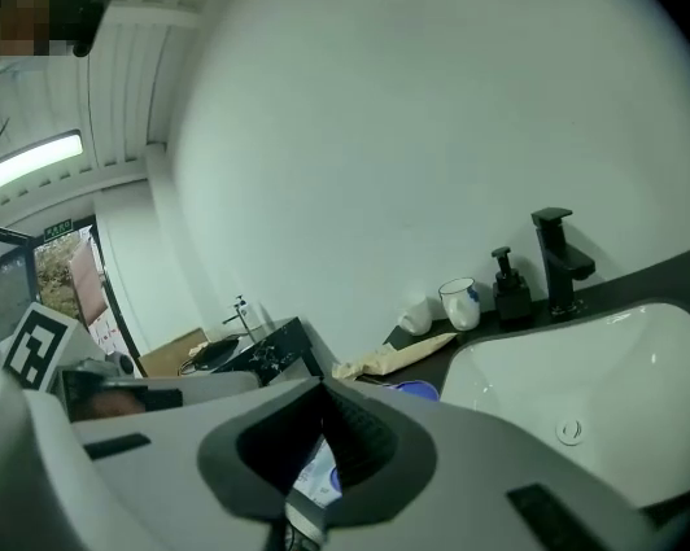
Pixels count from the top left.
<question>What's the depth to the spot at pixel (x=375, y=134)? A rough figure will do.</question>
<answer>Roughly 16 in from the viewpoint.</answer>
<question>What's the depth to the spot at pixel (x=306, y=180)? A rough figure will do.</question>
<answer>Roughly 22 in from the viewpoint.</answer>
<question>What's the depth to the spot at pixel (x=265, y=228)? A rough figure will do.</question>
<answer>Roughly 30 in from the viewpoint.</answer>
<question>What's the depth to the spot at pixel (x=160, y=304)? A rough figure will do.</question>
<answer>Roughly 51 in from the viewpoint.</answer>
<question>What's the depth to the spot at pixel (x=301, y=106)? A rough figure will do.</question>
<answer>Roughly 19 in from the viewpoint.</answer>
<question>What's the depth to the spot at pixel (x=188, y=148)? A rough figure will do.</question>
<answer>Roughly 39 in from the viewpoint.</answer>
